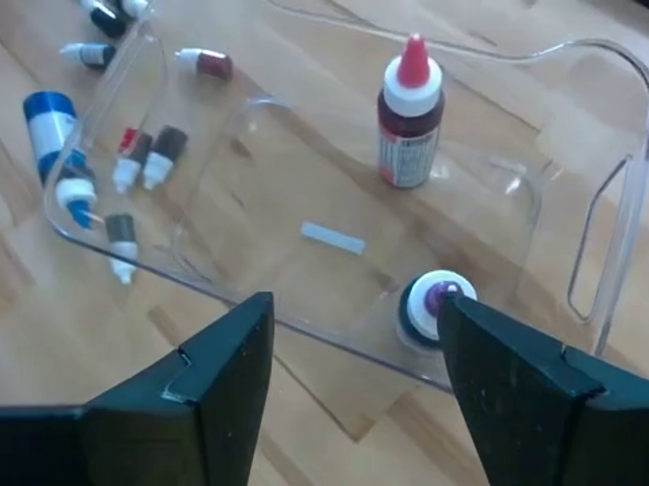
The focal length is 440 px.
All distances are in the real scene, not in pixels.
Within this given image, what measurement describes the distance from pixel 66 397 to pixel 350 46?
32.5 cm

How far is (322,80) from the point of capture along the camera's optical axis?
0.338m

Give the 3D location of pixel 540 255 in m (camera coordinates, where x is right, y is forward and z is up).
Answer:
(0.135, 0.276, -0.008)

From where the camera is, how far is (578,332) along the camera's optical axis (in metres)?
0.260

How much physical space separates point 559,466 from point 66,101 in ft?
1.279

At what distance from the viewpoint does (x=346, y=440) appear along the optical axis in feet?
0.857

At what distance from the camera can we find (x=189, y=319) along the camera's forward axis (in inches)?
11.70

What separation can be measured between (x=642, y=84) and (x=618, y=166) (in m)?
0.067

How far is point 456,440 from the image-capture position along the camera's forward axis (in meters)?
0.252

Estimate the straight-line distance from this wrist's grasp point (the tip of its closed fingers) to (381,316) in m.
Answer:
0.174

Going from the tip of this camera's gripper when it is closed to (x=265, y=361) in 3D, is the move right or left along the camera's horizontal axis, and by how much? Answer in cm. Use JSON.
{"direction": "left", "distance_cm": 2.3}

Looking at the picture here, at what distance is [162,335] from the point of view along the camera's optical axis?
297 mm

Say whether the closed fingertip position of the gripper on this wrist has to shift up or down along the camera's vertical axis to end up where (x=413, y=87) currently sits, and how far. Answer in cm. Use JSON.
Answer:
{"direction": "up", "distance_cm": 9.3}

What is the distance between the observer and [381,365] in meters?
0.271

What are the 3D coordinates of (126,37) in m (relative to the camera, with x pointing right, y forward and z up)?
(-0.171, 0.378, 0.178)

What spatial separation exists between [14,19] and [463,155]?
0.428 m

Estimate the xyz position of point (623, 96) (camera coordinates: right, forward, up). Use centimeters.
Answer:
(20.5, 29.9, 10.0)

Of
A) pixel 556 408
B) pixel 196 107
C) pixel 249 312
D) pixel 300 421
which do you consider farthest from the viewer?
pixel 196 107

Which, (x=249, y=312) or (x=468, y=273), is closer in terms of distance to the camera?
(x=249, y=312)

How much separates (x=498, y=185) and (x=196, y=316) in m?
0.219

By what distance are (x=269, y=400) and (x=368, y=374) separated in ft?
0.208

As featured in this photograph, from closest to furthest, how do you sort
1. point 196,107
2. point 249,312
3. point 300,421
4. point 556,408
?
1. point 556,408
2. point 249,312
3. point 300,421
4. point 196,107

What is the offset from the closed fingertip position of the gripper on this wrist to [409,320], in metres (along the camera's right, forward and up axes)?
(0.025, 0.079, -0.015)

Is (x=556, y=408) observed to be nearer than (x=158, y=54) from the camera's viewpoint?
Yes

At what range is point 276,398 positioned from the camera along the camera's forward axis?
0.899ft

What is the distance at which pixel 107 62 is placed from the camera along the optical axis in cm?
36.7

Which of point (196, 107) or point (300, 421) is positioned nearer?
point (300, 421)
